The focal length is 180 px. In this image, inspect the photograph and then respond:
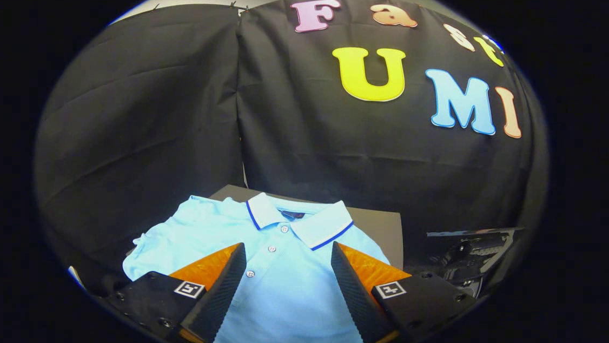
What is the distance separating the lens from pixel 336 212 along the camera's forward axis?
0.768 feet

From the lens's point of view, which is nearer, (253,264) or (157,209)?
(253,264)

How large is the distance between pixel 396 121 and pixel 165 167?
0.976 metres

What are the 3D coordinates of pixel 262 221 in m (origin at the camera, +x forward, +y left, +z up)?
(0.227, 0.057, -0.078)

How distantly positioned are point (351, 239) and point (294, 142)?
0.671m

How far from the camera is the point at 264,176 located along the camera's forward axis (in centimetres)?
87.9

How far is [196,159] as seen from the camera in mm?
648

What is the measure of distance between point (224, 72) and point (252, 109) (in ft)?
0.859

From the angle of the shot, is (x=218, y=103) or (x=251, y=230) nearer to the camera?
(x=251, y=230)

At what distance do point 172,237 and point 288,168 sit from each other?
2.290 feet

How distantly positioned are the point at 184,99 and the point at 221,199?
560 millimetres

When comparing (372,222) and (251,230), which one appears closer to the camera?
(251,230)

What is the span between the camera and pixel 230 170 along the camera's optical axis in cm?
79.3

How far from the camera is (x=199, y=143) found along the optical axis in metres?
0.646

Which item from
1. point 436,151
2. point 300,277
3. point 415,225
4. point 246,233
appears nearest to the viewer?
point 300,277

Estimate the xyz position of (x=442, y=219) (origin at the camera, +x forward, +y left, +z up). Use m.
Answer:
(0.662, -0.704, -0.266)

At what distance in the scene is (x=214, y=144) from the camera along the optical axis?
2.307 feet

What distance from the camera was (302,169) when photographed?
862 millimetres

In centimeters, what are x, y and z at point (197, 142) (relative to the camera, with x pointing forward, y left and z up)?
(64.0, 44.6, 14.4)

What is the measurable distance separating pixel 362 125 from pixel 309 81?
32.1 cm

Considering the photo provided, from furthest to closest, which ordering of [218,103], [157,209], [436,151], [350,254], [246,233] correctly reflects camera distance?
[218,103] → [436,151] → [157,209] → [246,233] → [350,254]

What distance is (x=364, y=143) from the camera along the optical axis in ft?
2.452

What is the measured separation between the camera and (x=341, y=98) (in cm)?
71.0
